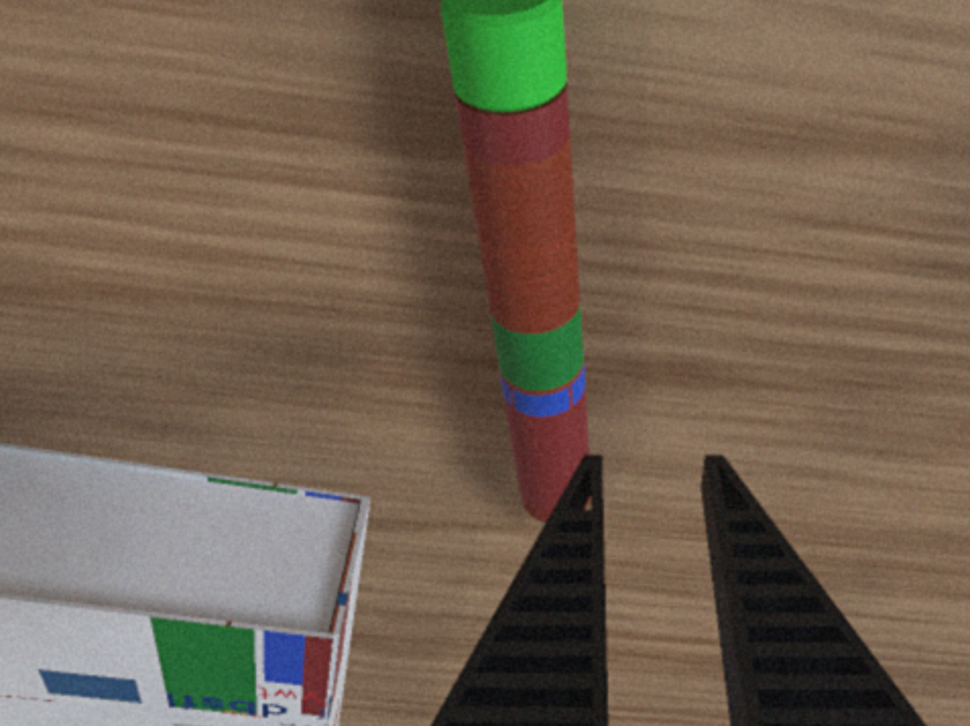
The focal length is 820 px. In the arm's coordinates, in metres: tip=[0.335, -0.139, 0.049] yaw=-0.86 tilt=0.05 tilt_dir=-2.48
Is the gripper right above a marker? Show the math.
Marker: pixel (523, 214)
Going straight down, the gripper lands at: (639, 292)
Error right in the image ≈ -0.019 m
Error up in the image ≈ 0.031 m
Image right, in the arm's axes = (cos(yaw), sin(yaw)) = (cos(-0.86), sin(-0.86)) = (0.652, -0.758)
Image up, in the arm's axes = (-sin(yaw), cos(yaw)) = (0.758, 0.652)
Move = error right · image right + error up · image up = -0.019 · (0.652, -0.758) + 0.031 · (0.758, 0.652) = (0.011, 0.035) m
Target = tip + move = (0.335, -0.139) + (0.011, 0.035) = (0.346, -0.104) m
Length of the move = √(0.011² + 0.035²) = 0.037 m
Lined up (within 0.02 m)? 0.037 ≥ 0.02, so no
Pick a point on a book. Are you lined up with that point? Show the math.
Book: pixel (88, 631)
Going straight down, the gripper lands at: (639, 292)
Error right in the image ≈ -0.117 m
Error up in the image ≈ -0.065 m
Image right, in the arm's axes = (cos(yaw), sin(yaw)) = (cos(-0.86), sin(-0.86)) = (0.652, -0.758)
Image up, in the arm's axes = (-sin(yaw), cos(yaw)) = (0.758, 0.652)
Move = error right · image right + error up · image up = -0.117 · (0.652, -0.758) + (-0.065) · (0.758, 0.652) = (-0.126, 0.046) m
Target = tip + move = (0.335, -0.139) + (-0.126, 0.046) = (0.209, -0.093) m
Length of the move = √((-0.126)² + 0.046²) = 0.134 m
Lined up (within 0.02 m)? 0.134 ≥ 0.02, so no
